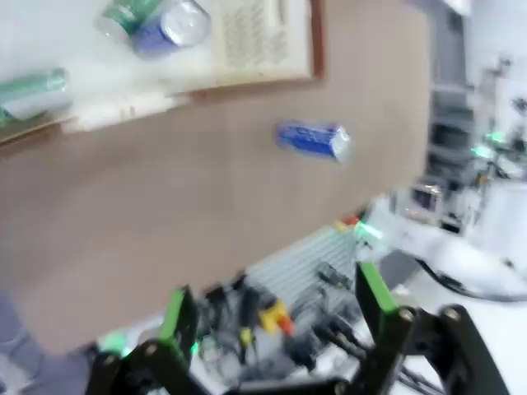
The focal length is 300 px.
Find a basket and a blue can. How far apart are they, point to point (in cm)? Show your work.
Basket: pixel (315, 41), depth ≈ 26.4 cm
Blue can: pixel (314, 141), depth ≈ 45.9 cm
Gap across the image ≈ 6.9 cm
Depth gap = 45.9 − 26.4 = 19.5 cm
Distance = √(gap across the image² + depth gap²) = √(6.9² + 19.5²) = 20.7 cm
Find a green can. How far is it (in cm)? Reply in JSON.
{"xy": [130, 12], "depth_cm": 29.6}
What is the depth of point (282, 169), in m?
0.56
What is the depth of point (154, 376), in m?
0.09
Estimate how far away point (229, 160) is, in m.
0.48
